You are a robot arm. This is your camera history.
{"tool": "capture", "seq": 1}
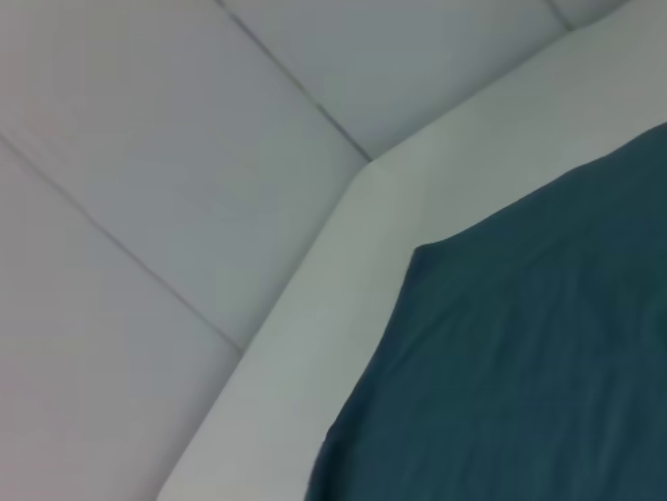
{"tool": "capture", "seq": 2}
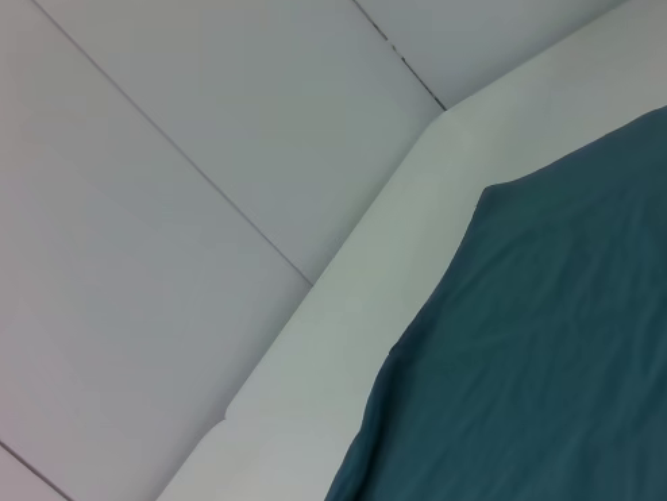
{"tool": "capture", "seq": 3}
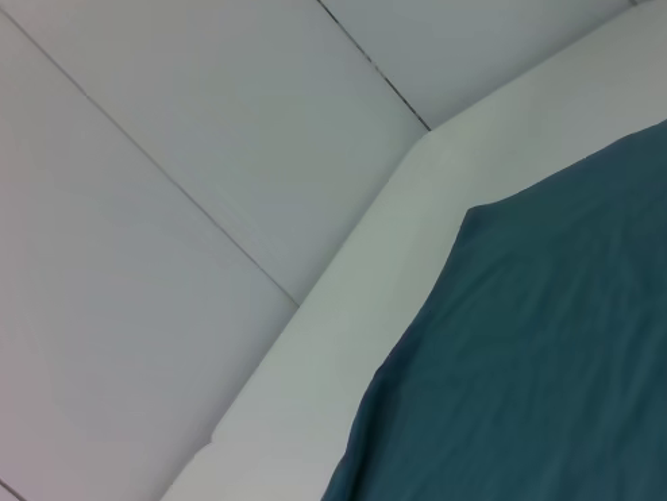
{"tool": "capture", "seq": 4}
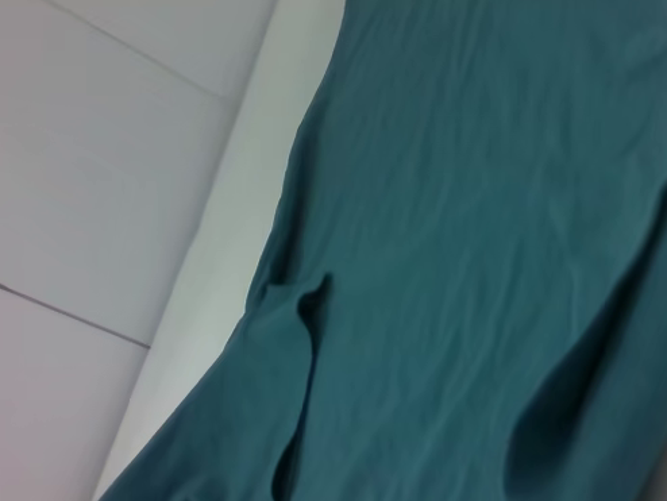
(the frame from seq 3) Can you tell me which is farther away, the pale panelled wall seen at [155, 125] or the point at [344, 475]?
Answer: the pale panelled wall seen at [155, 125]
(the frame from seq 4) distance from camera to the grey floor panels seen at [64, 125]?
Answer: 106cm
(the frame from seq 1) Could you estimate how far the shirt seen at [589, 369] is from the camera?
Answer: 47cm
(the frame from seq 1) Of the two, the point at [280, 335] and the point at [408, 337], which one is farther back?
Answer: the point at [280, 335]
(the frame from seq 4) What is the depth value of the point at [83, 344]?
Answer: 101cm
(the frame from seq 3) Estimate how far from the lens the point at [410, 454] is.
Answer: 56cm
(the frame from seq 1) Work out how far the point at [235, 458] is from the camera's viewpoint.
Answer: 79cm
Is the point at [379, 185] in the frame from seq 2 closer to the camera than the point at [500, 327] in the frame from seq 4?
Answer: no
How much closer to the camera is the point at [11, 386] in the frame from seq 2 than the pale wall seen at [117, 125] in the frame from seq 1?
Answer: 16cm
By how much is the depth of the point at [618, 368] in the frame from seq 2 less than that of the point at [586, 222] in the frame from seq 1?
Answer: 14cm
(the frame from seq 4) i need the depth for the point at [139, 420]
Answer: 91cm
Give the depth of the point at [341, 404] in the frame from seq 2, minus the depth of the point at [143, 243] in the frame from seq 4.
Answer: -37cm
